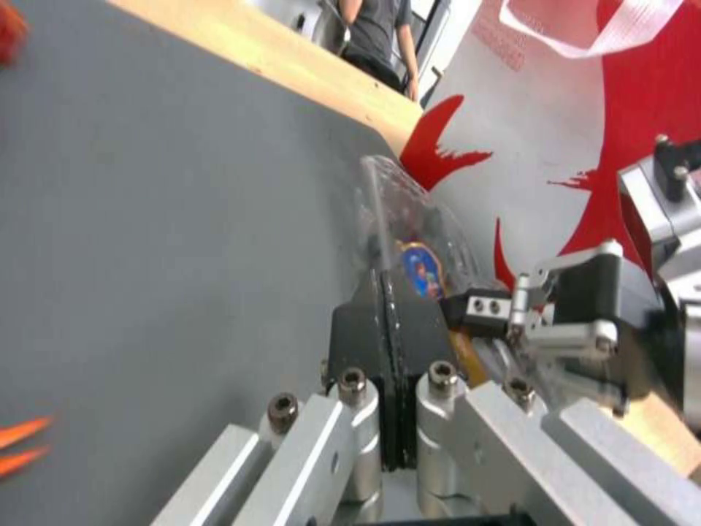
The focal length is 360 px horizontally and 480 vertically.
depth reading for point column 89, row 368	11.7 centimeters.
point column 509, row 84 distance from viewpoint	31.8 centimeters.
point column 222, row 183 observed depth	22.0 centimeters.
